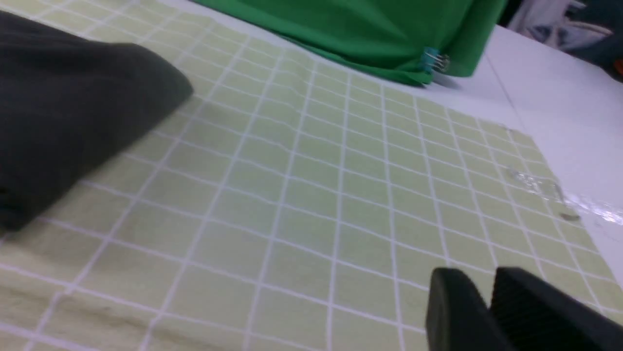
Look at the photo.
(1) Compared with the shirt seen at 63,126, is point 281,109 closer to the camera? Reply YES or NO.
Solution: NO
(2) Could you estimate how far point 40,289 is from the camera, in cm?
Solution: approx. 23.5 centimetres
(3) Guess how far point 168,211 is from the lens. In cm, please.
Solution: approx. 30.9 centimetres
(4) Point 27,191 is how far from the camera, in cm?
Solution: approx. 25.6 centimetres
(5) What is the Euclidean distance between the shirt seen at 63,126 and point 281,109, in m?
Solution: approx. 0.233 metres
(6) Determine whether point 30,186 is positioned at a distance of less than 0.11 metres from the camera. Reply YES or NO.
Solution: NO
